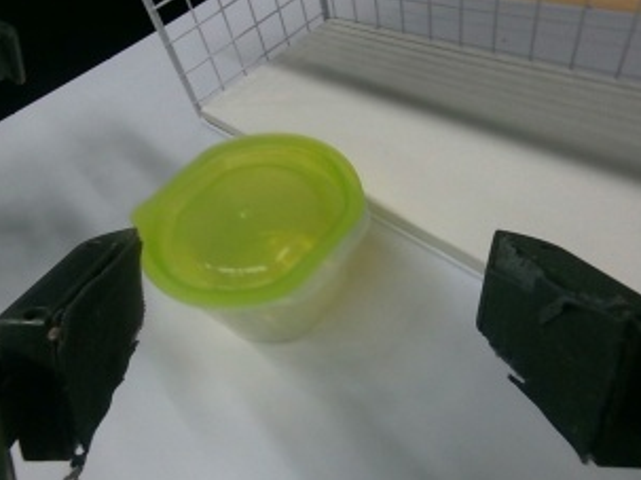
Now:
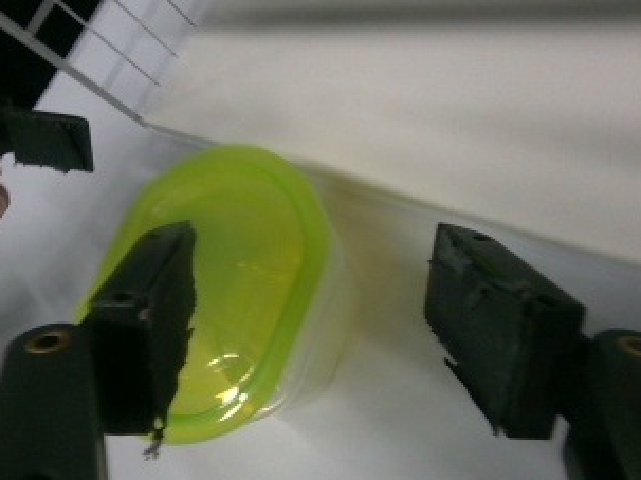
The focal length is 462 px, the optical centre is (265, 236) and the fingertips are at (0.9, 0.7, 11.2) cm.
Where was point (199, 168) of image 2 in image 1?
[271, 145]
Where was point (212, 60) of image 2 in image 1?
[274, 88]
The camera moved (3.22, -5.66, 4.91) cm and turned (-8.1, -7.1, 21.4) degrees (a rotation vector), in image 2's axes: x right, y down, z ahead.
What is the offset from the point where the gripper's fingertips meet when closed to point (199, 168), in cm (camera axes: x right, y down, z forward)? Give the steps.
Match in image 1: (271, 145)
Lens distortion: small
With the camera's turn undone = (271, 145) rotated by (8.1, 7.1, -21.4) degrees = (281, 69)
Disparity in y = 69 − 168 = -99 px
Pixels from centre = 69 − 236 = -167 px
Depth = (focal length × move down − pixels from centre × move ahead) ÷ disparity = (462 × (-5.66) − (-167) × 4.91) ÷ (-99) = (-2614.92 − (-819.97)) ÷ (-99) = -1794.95 ÷ (-99) = 18.1 cm
Right of the camera = (x − centre x) × depth ÷ focal length = (199 − 265) × 18.1 ÷ 462 = -2.6 cm
Down from the camera = (y − centre y) × depth ÷ focal length = (168 − 236) × 18.1 ÷ 462 = -2.7 cm
From the fingertips = (right, down, depth) − fingertips = (-2.6, -2.7, 18.1) − (0.9, 0.7, 11.2) = (-3.5, -3.4, 6.9) cm
Between the fingers? no
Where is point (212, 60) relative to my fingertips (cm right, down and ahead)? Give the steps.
Match in image 1: (274, 88)
Lens distortion: small
With the camera's turn undone = (274, 88) rotated by (8.1, 7.1, -21.4) degrees = (262, 10)
Disparity in x = 262 − 212 = 50 px
Pixels from centre = 262 − 265 = -3 px
Depth = (focal length × move right − pixels from centre × move ahead) ÷ disparity = (462 × 3.22 − (-3) × 4.91) ÷ 50 = (1487.64 − (-14.73)) ÷ 50 = 1502.37 ÷ 50 = 30.0 cm
Right of the camera = (x − centre x) × depth ÷ focal length = (212 − 265) × 30.0 ÷ 462 = -3.4 cm
Down from the camera = (y − centre y) × depth ÷ focal length = (60 − 236) × 30.0 ÷ 462 = -11.4 cm
From the fingertips = (right, down, depth) − fingertips = (-3.4, -11.4, 30.0) − (0.9, 0.7, 11.2) = (-4.3, -12.1, 18.8) cm
Between the fingers? no
